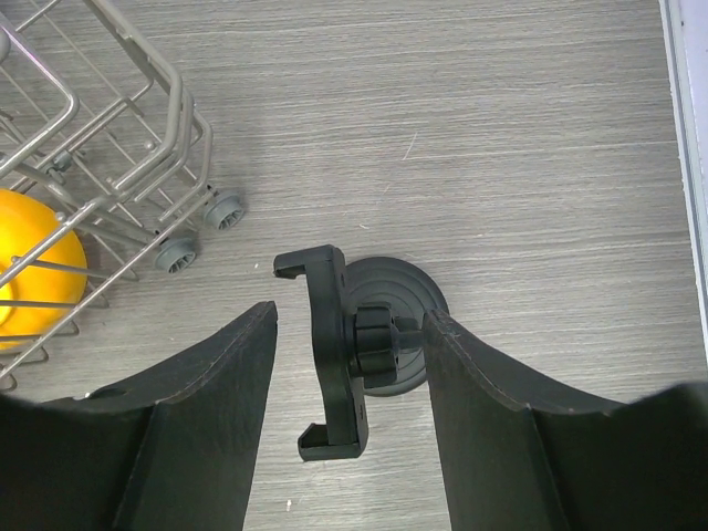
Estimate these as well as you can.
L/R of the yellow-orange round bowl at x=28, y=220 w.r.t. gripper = left
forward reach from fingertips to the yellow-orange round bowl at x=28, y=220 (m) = 0.110
